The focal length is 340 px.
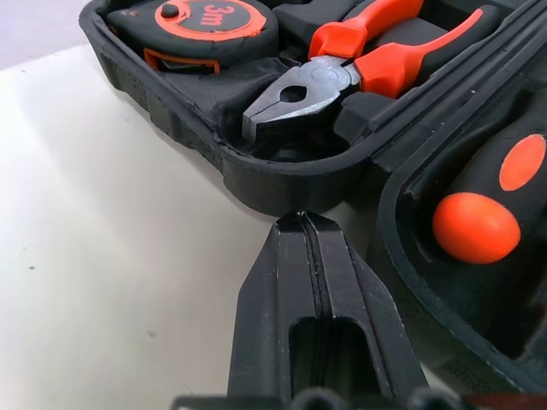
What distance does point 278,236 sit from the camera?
0.080 m

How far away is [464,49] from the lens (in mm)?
130

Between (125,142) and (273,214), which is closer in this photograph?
(273,214)

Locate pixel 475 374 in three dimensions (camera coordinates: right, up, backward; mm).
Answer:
(41, -34, -67)

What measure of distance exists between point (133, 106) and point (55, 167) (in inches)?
1.71

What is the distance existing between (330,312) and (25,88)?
176mm

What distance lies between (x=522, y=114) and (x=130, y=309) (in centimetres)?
13.9

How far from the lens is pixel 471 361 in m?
0.066

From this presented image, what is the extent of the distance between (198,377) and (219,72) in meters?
0.102

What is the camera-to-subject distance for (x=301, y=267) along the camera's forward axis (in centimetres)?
6.7

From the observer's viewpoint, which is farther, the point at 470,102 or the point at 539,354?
the point at 470,102

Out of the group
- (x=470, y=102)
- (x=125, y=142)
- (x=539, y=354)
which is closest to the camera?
(x=539, y=354)

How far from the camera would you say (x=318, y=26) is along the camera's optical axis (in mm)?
136

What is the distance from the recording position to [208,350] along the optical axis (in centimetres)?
8.9

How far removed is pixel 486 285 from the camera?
0.329 ft

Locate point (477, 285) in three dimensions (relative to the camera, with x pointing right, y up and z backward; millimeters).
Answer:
(61, -24, -99)

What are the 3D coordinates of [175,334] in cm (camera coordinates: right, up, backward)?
(-2.6, -3.5, -9.1)

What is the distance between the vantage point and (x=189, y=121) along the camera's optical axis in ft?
0.330

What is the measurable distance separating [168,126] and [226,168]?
3.2cm

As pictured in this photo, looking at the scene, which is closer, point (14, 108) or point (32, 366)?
point (32, 366)

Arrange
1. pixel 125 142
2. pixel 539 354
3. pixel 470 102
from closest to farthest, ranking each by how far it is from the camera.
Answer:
pixel 539 354, pixel 470 102, pixel 125 142

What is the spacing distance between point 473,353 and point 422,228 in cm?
4.0

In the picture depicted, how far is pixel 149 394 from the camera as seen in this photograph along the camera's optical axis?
0.268 ft
